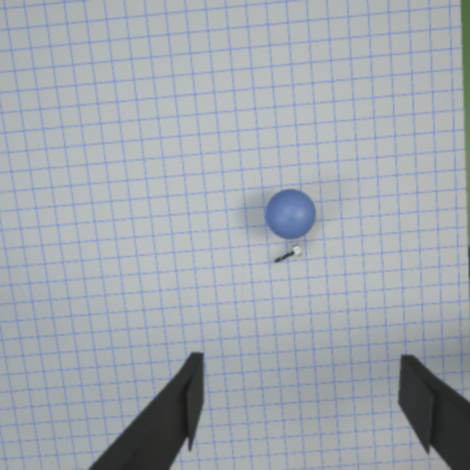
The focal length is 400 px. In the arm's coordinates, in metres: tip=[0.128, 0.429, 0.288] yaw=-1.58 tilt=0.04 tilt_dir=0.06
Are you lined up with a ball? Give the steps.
Ball: at (290, 214)
Going straight down, the gripper lands at: (279, 259)
Offset right in the image ≈ 0.009 m
Offset up in the image ≈ 0.053 m
Image right, in the arm's axes = (cos(yaw), sin(yaw)) = (cos(-1.58), sin(-1.58)) = (-0.009, -1.000)
Image up, in the arm's axes = (-sin(yaw), cos(yaw)) = (1.000, -0.009)
Move = offset right × image right + offset up × image up = 0.009 × (-0.009, -1.000) + 0.053 × (1.000, -0.009) = (0.053, -0.009) m
Goal = tip + move = (0.128, 0.429) + (0.053, -0.009) = (0.181, 0.420) m
Distance to move = √(0.053² + (-0.009)²) = 0.054 m
Lined up (within 0.02 m)? 0.054 ≥ 0.02, so no
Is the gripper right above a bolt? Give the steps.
Bolt: at (289, 255)
Going straight down, the gripper lands at: (279, 259)
Offset right in the image ≈ 0.010 m
Offset up in the image ≈ 0.005 m
Image right, in the arm's axes = (cos(yaw), sin(yaw)) = (cos(-1.58), sin(-1.58)) = (-0.009, -1.000)
Image up, in the arm's axes = (-sin(yaw), cos(yaw)) = (1.000, -0.009)
Move = offset right × image right + offset up × image up = 0.010 × (-0.009, -1.000) + 0.005 × (1.000, -0.009) = (0.005, -0.010) m
Goal = tip + move = (0.128, 0.429) + (0.005, -0.010) = (0.133, 0.419) m
Distance to move = √(0.005² + (-0.010)²) = 0.011 m
Lined up (within 0.02 m)? 0.011 < 0.02, so yes
